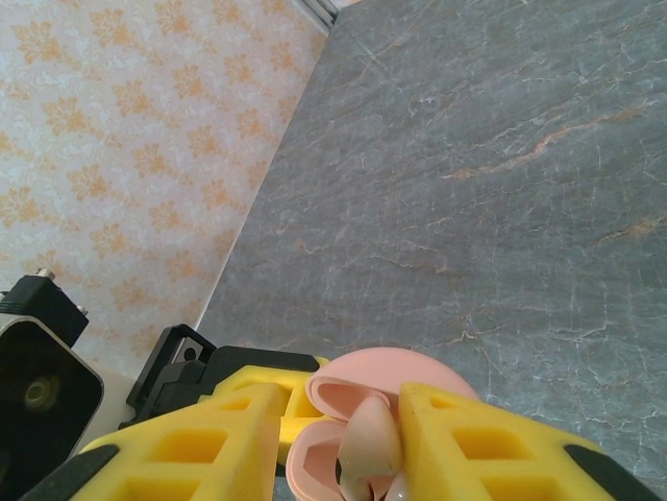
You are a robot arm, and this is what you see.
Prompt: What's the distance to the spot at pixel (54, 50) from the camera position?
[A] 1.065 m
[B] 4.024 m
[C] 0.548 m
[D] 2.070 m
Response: [C]

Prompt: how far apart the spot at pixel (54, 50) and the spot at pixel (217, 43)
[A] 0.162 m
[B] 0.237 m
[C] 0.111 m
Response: [B]

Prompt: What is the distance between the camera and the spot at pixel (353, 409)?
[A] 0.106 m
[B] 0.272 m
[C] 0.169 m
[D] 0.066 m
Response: [A]

